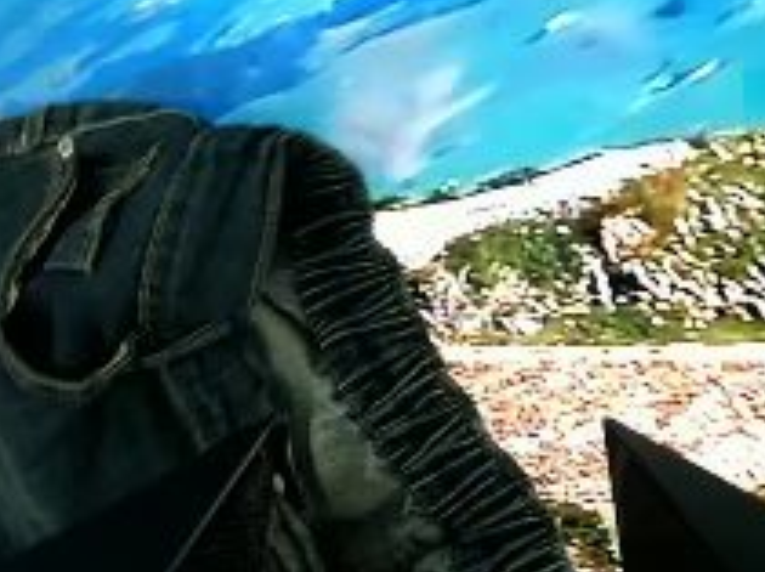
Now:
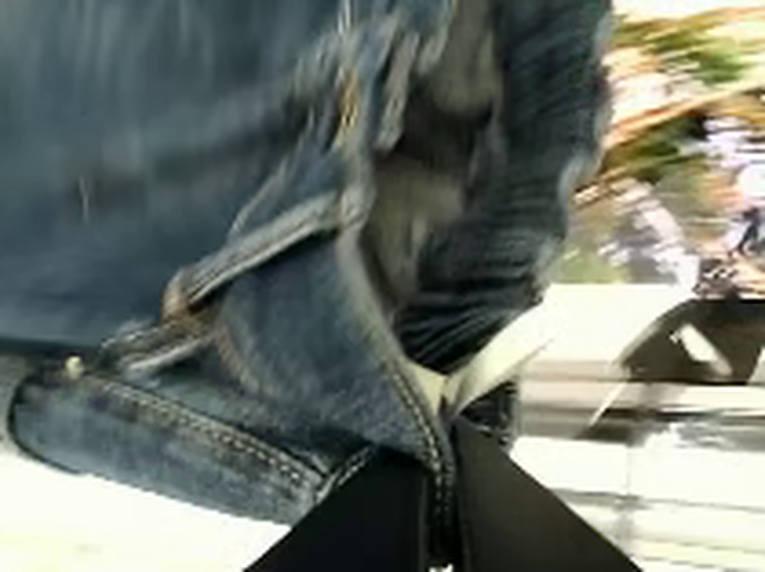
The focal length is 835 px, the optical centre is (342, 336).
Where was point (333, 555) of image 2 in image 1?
on the gripper
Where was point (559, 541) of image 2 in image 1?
on the gripper
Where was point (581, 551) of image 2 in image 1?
on the gripper
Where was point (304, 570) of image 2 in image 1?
on the gripper
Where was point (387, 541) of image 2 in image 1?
on the gripper
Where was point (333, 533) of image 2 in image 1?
on the gripper
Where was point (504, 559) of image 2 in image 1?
on the gripper
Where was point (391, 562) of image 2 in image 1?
on the gripper
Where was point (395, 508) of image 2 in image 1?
on the gripper
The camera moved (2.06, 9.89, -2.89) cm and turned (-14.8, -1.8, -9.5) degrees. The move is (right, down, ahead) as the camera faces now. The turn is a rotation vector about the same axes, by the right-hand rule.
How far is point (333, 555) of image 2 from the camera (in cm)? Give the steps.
Same point in image 1: it moves with the camera, so can't triangulate
Depth by eye ≈ 10.7 cm
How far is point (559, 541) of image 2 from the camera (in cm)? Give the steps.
Same point in image 1: it moves with the camera, so can't triangulate
Depth by eye ≈ 11.2 cm
